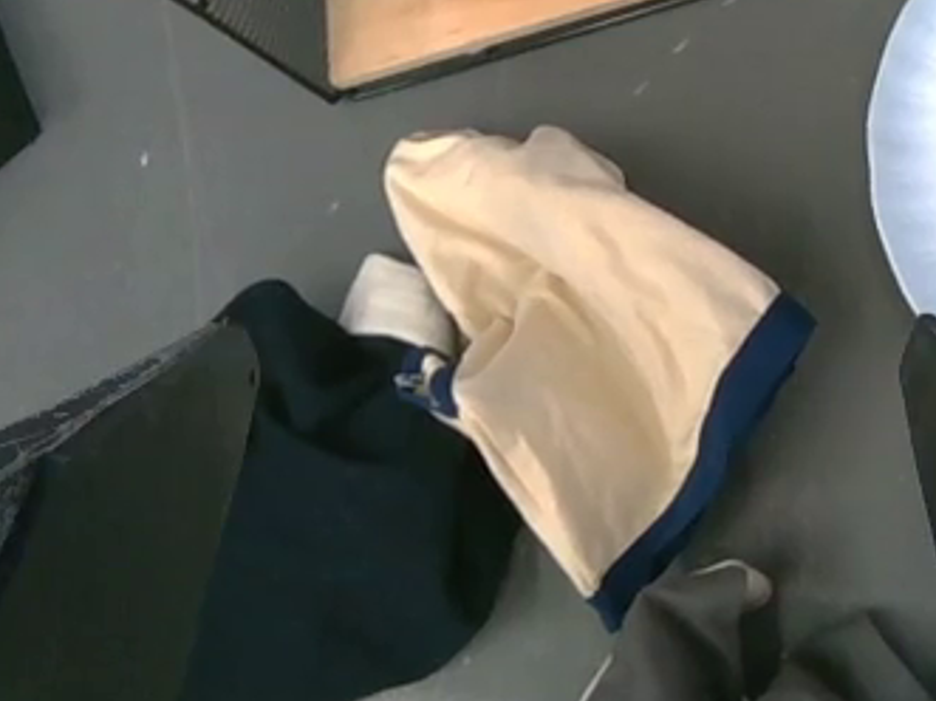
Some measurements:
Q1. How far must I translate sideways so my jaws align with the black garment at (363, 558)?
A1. 8.0 cm left, roughly.

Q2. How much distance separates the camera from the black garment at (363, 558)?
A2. It's about 38.4 cm away.

